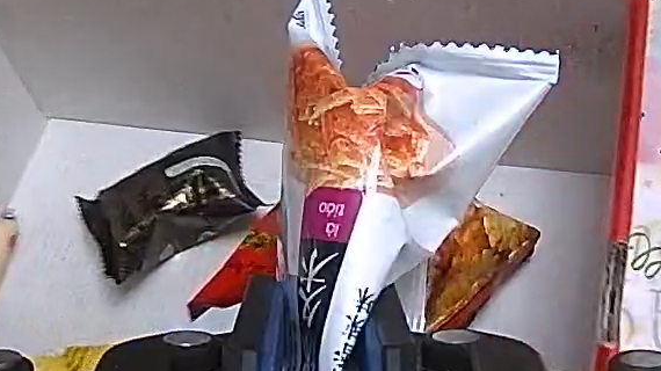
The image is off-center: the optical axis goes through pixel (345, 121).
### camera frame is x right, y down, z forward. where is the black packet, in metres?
(-0.056, 0.044, 0.335)

